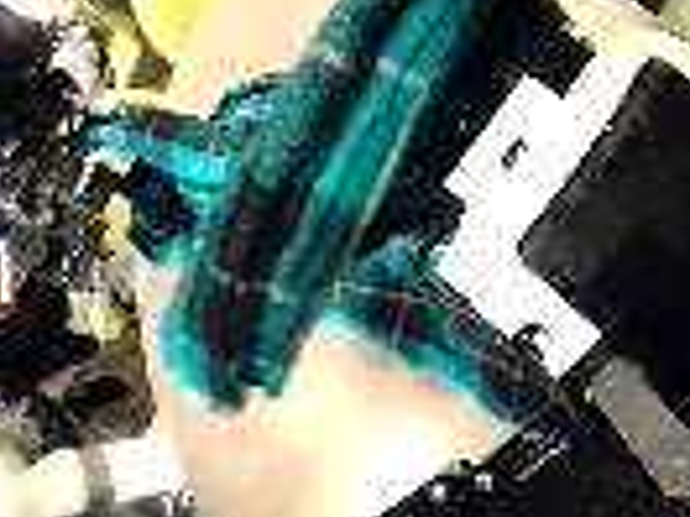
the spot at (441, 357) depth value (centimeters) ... 24
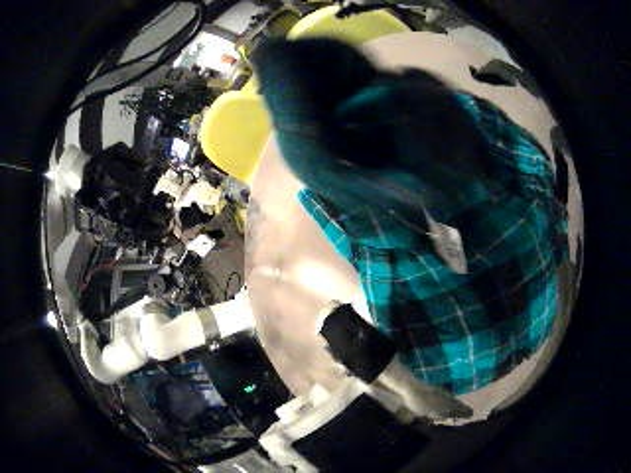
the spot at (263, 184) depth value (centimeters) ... 28
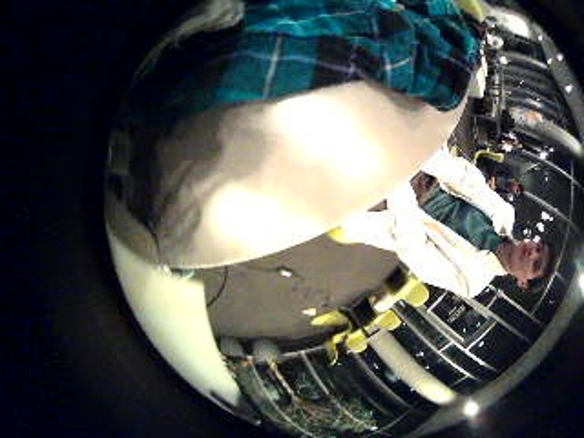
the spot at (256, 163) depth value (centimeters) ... 7
